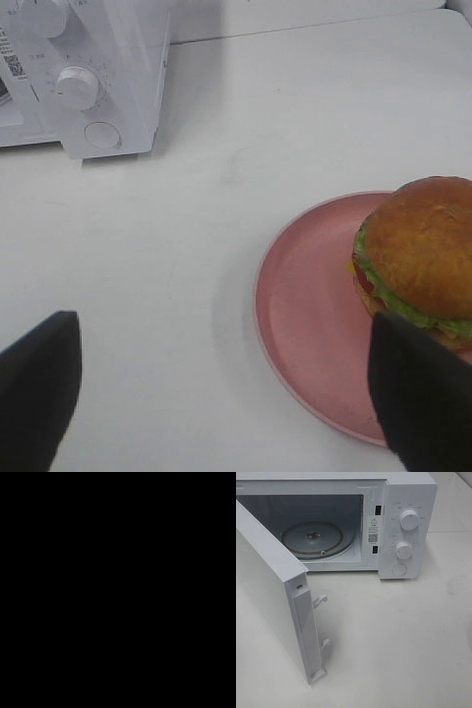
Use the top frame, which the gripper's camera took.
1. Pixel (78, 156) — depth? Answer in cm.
52.9
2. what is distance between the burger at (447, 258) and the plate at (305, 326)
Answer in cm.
12.4
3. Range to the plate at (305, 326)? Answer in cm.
38.5
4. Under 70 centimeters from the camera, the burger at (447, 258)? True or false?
true
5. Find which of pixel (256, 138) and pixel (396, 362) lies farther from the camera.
pixel (256, 138)
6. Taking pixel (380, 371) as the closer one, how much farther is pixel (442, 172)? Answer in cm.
36.2
